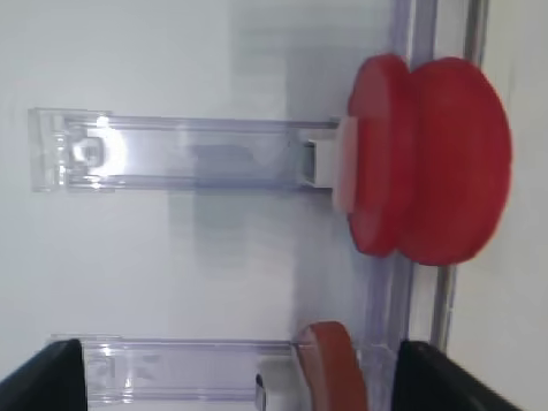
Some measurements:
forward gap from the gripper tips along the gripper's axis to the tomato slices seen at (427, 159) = 10.2 centimeters
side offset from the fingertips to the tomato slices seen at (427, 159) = right 7.1 centimeters
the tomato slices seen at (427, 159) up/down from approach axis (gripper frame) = up 1.9 centimeters
